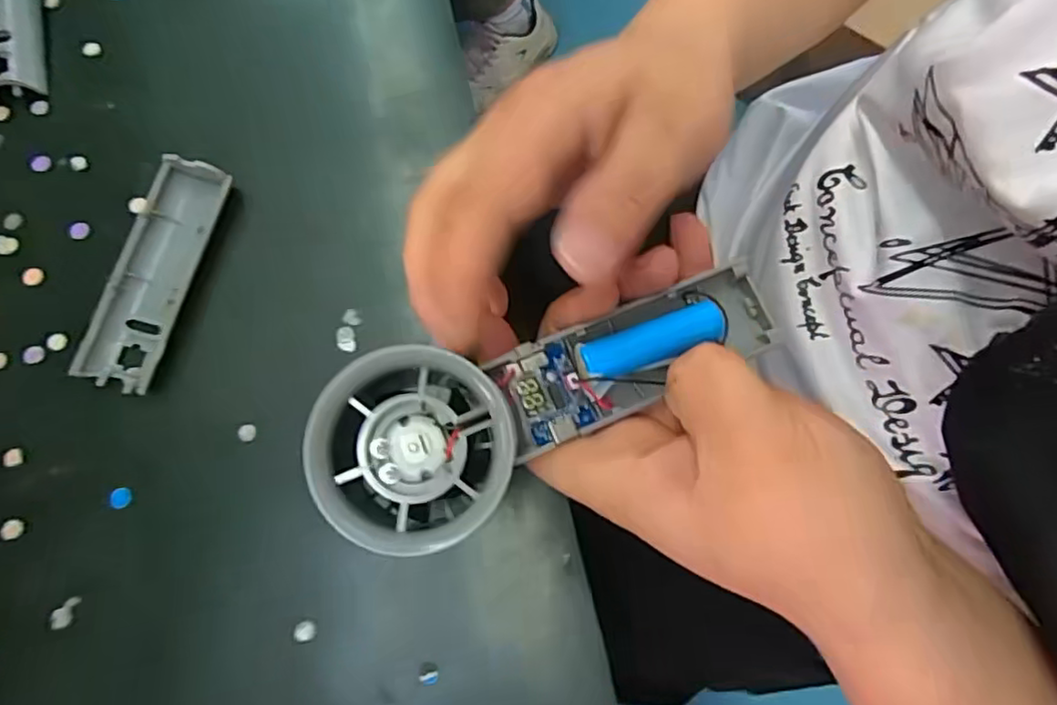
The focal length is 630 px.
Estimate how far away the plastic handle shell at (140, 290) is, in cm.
28.5
